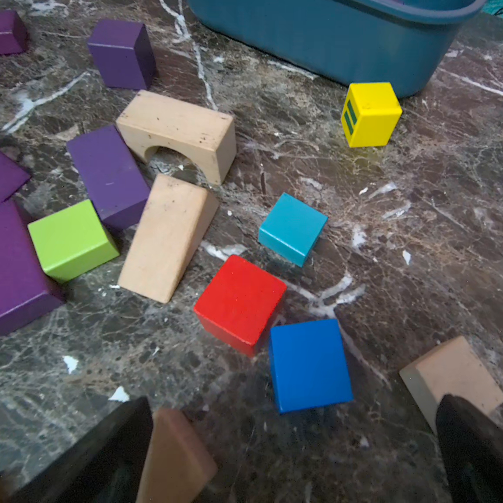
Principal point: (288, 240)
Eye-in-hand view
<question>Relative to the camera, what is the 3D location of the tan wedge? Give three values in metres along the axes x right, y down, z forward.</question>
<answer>(-0.062, -0.005, 0.153)</answer>
